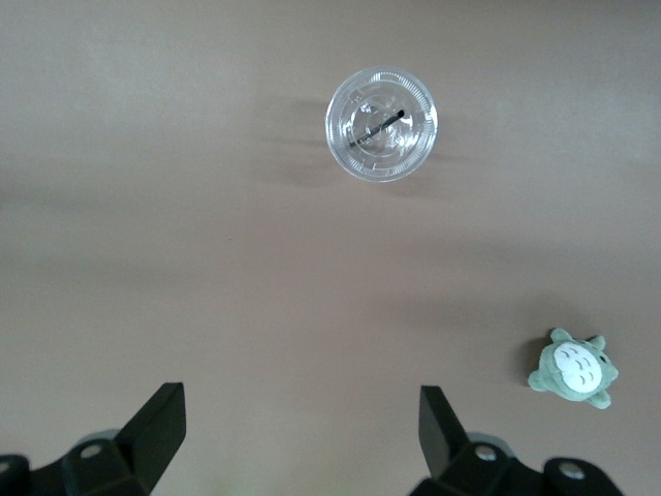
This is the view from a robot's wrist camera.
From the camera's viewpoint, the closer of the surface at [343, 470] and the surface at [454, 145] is the surface at [454, 145].
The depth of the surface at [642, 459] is 60.3 cm.
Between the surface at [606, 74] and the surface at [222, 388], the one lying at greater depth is the surface at [222, 388].
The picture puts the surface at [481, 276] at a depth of 53.0 cm.
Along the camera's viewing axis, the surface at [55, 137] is 49.0 cm out.
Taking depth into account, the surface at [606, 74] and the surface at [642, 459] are 56.1 cm apart.
